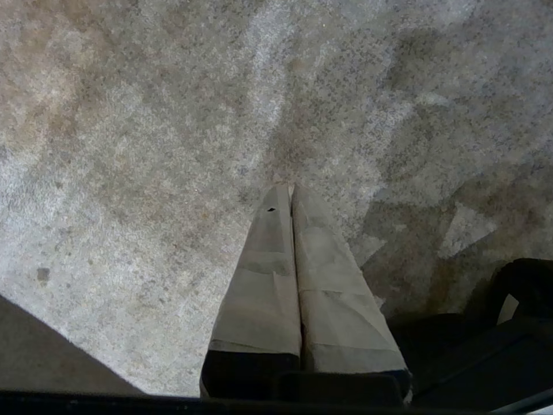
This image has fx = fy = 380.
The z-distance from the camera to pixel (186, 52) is 0.412 meters.
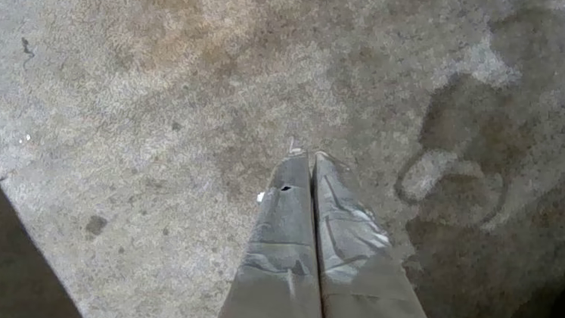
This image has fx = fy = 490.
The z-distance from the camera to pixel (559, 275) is 0.516 meters.
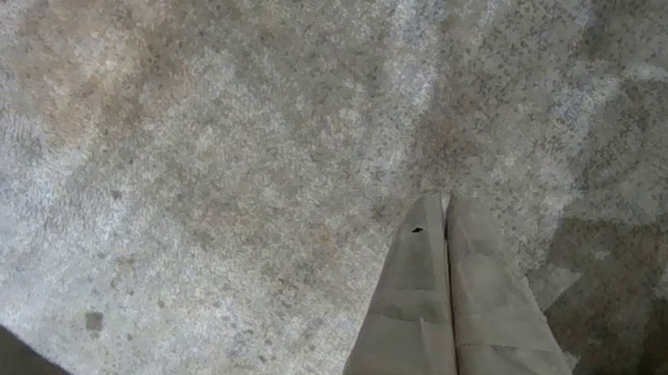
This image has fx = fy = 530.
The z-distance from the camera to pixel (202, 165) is 0.479 meters.
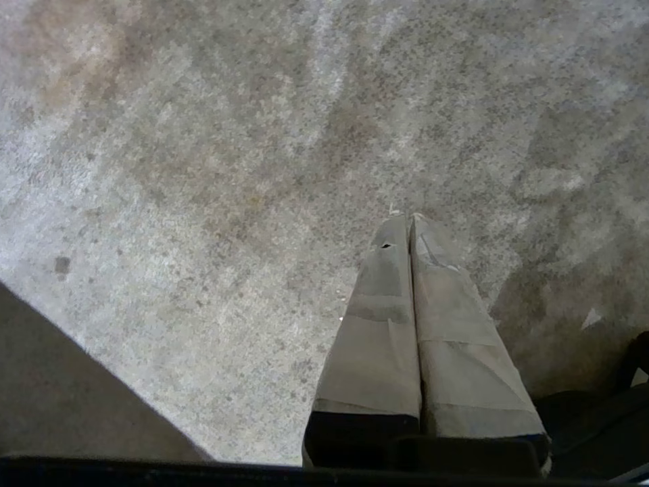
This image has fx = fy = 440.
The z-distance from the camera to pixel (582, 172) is 0.452 meters.
